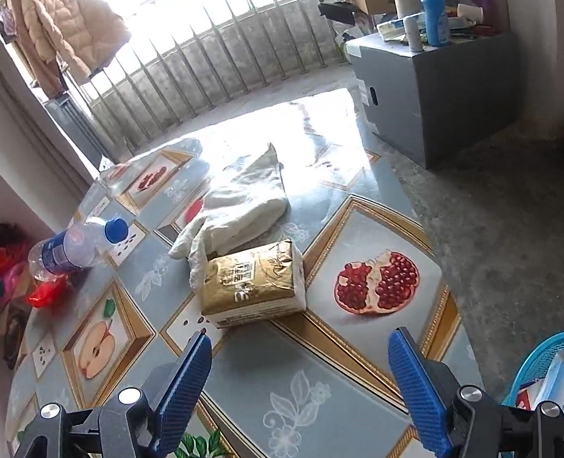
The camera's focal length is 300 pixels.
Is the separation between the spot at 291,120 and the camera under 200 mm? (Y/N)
N
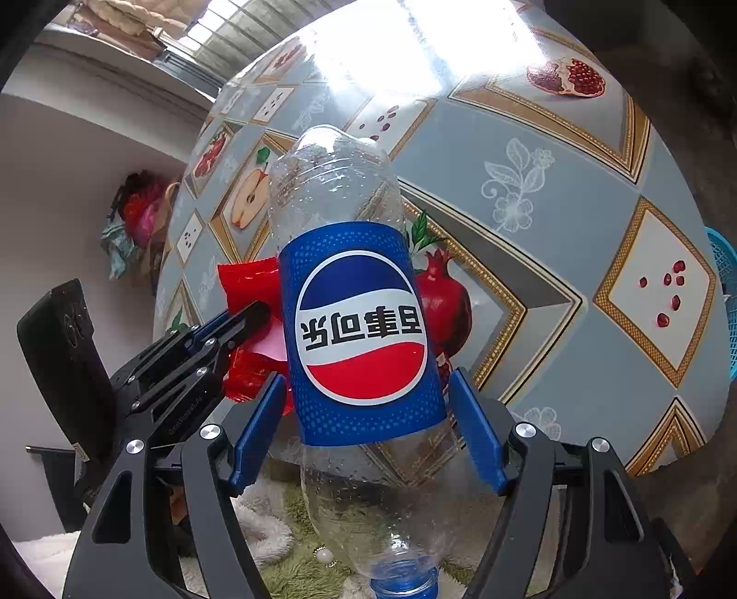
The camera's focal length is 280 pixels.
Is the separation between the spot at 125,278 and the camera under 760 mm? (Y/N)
N
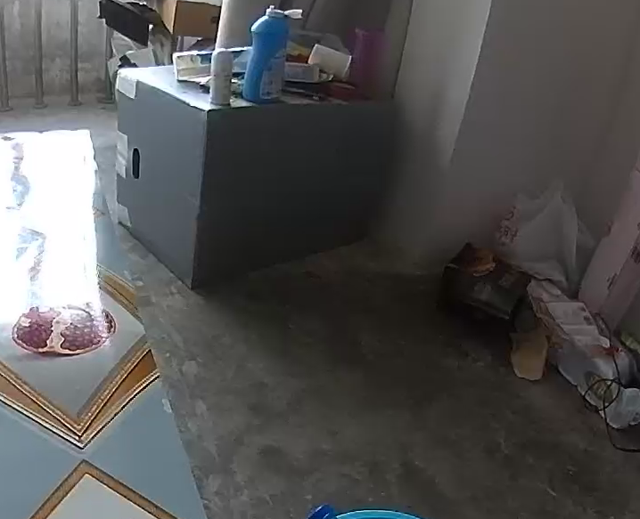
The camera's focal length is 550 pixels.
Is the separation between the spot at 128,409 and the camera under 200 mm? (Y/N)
N
